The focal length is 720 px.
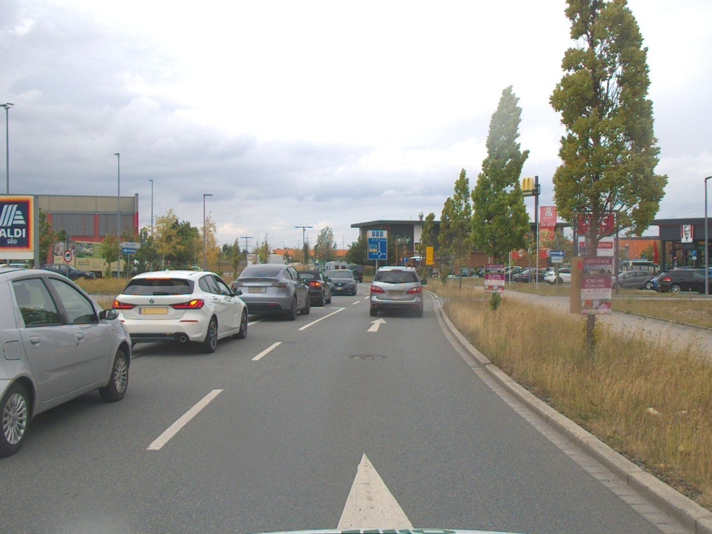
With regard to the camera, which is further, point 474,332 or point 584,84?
point 474,332

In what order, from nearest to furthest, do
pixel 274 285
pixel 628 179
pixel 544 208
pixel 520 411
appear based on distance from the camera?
pixel 520 411 < pixel 628 179 < pixel 274 285 < pixel 544 208

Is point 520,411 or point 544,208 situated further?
point 544,208

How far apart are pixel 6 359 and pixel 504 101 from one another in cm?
1880

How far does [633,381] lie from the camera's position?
9.81 meters

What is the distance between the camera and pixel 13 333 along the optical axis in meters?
5.83

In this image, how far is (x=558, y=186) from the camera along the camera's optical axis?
11.1 metres

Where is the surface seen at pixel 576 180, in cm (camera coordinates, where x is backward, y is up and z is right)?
(-1094, 127, 336)

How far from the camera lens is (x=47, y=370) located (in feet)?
20.3

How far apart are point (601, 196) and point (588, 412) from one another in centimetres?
530

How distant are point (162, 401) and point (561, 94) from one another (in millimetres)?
7441

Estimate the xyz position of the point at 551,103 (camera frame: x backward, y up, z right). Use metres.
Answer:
(-11.39, 2.48, 3.11)

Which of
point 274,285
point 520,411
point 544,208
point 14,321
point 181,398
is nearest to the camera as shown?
point 14,321

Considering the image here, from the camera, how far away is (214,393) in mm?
8833

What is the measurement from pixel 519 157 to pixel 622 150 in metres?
11.1

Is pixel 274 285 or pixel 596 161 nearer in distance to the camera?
pixel 596 161

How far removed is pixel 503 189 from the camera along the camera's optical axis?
71.5ft

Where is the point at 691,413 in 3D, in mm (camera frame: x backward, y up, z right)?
(-6742, -1313, 3152)

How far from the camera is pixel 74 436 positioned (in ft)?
21.6

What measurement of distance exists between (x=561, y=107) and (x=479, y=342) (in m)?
4.91

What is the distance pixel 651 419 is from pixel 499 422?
1.46 m

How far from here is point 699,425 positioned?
6.02 m

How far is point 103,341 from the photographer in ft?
24.9
